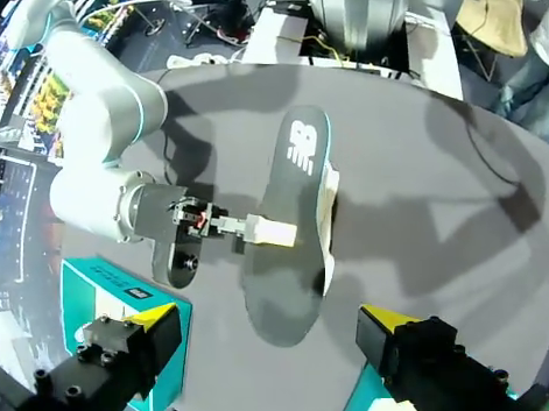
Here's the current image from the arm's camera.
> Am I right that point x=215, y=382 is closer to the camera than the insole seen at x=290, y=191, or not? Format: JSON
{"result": false}
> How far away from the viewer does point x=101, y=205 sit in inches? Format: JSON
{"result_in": 9.9}
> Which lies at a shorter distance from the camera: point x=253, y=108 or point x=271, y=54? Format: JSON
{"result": "point x=253, y=108"}
